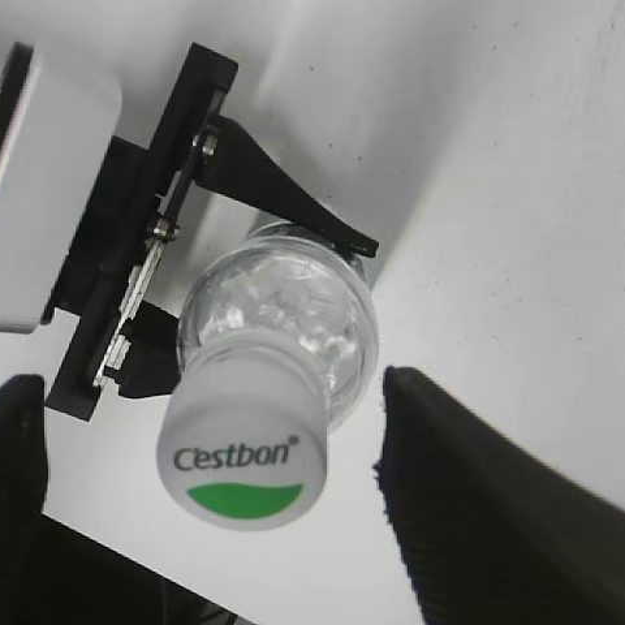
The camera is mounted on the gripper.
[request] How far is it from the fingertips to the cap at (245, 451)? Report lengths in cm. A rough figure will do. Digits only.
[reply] 1
